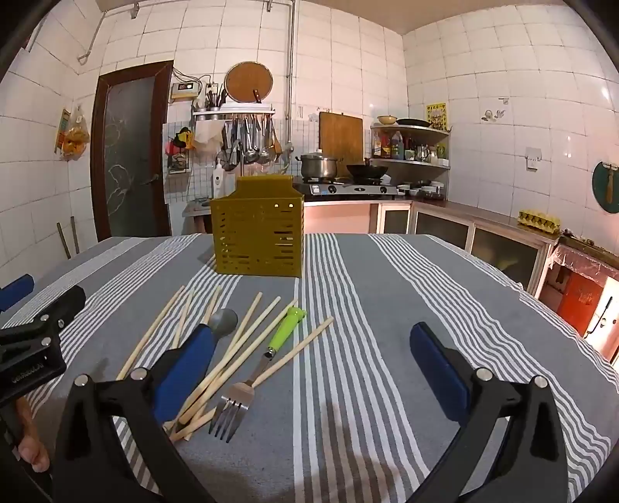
Could you estimate how far the point at 339,164 is from the camera? Tell me briefly.
Somewhere near 189.0 centimeters.

What's the distance from my viewpoint to the point at 467,81? Answer in a sentence.
Its depth is about 133.4 centimeters.

How far away from the viewer does the point at 161,342 sit? Answer in a sentence.
Its depth is about 21.9 centimeters.

Tell me the distance from the camera to the point at 109,255. Tell me briefly.
Depth: 45.1 centimeters.

From where this photo was taken, how far away is the point at 210,255? Answer in a sentence.
It's roughly 47.4 centimeters from the lens.

The point at 406,404 — depth? Answer in a sentence.
It's about 15.7 centimeters away.

Would you say the point at 162,301 sits under 14 centimeters away from the camera?
Nope

